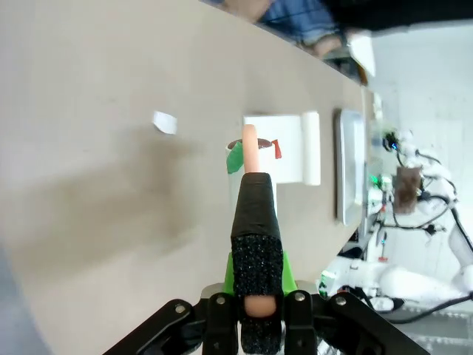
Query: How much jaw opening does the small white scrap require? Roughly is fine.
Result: 2 cm
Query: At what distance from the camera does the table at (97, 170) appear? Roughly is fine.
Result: 23 cm
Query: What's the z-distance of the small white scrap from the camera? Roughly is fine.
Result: 28 cm
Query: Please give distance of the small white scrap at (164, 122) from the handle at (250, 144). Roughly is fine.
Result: 14 cm
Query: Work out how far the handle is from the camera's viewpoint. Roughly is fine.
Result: 19 cm
